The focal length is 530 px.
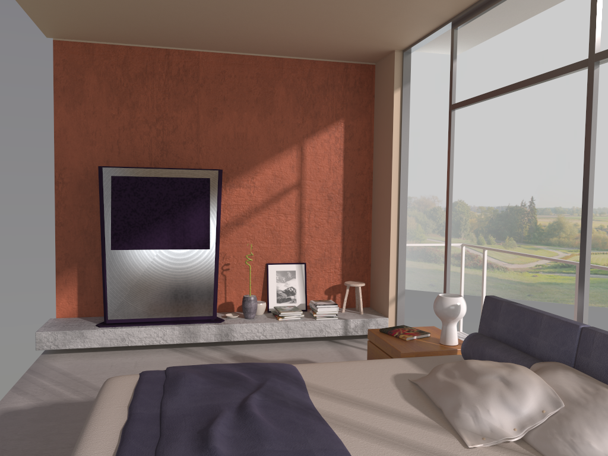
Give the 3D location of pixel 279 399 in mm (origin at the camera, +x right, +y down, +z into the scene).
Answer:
(-118, 824, 2524)

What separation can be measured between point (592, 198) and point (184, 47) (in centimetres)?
429

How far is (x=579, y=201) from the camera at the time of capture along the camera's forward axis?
19.9 meters

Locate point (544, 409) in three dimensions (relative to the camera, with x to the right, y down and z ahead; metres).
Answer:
(1.00, 0.76, 2.19)

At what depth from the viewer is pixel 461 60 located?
21582 millimetres

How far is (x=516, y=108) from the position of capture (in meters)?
20.7

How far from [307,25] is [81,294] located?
3587 mm

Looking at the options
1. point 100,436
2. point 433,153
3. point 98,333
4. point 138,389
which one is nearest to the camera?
point 100,436

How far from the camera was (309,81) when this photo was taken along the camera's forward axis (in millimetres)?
6006

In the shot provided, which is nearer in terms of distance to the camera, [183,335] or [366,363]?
[366,363]

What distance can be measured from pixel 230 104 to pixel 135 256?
1946mm

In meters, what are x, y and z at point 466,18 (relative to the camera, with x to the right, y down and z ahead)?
(1.38, -1.78, 4.46)

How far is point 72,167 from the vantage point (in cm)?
548

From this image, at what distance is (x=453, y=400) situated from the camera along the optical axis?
7.87 ft

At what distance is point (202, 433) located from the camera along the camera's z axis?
2.10 metres

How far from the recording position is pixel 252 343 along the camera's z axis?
566cm

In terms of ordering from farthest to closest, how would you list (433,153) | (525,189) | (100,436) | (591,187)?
1. (433,153)
2. (525,189)
3. (591,187)
4. (100,436)

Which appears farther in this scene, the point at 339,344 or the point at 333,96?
the point at 333,96

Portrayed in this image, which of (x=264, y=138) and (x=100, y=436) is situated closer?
(x=100, y=436)

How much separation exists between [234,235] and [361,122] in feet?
6.51

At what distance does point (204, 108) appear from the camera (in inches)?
227

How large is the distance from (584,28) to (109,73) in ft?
64.5

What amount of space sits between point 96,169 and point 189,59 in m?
1.54
